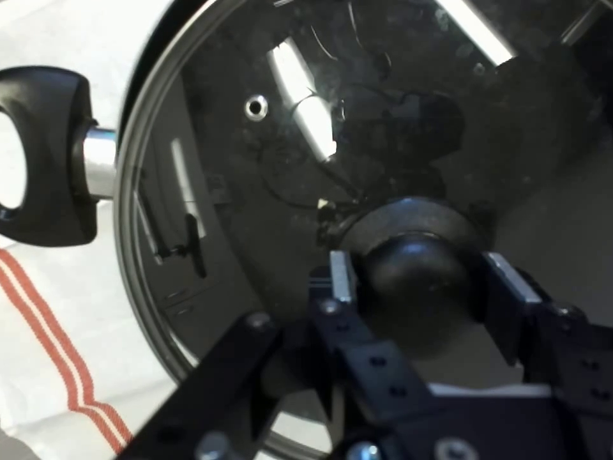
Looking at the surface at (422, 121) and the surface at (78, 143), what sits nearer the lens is the surface at (422, 121).
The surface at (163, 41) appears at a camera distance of 0.18 metres.
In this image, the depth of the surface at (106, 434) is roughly 0.40 metres.
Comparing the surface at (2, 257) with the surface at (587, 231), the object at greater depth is the surface at (2, 257).
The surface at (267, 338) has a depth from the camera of 0.11 metres.
